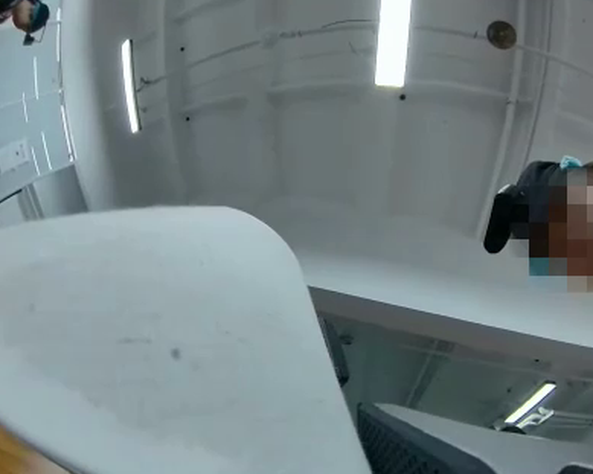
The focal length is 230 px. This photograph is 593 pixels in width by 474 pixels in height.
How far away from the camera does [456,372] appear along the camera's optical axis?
88.19 inches

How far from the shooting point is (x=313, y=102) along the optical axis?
226.6cm

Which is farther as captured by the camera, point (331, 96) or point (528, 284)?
point (331, 96)

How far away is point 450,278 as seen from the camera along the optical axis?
1339 mm

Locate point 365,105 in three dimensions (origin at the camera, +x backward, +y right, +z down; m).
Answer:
(-2.032, 0.571, -1.249)

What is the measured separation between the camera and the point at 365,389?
2.988 meters

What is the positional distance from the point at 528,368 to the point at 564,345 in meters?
1.984

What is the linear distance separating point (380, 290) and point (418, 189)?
1.271 metres

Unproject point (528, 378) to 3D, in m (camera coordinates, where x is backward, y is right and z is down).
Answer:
(-1.659, 3.036, 1.786)

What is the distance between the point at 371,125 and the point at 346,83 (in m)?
0.469

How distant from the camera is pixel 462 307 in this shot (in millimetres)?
1063

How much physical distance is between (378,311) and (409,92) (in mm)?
1901

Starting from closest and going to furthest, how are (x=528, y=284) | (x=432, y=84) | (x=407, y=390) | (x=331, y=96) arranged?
(x=528, y=284) < (x=432, y=84) < (x=331, y=96) < (x=407, y=390)

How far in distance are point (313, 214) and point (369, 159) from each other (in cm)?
79.2

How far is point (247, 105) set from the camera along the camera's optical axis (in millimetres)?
2590

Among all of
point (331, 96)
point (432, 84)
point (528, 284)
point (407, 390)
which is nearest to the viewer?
point (528, 284)

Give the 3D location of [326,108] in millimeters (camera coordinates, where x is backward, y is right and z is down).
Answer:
(-2222, 247, -1270)

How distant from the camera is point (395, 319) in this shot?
3.847ft

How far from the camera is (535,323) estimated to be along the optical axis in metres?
0.823

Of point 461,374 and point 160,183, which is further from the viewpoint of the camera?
point 160,183

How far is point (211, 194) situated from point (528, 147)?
3.582m

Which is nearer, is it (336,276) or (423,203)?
(336,276)

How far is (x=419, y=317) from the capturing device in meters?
1.087
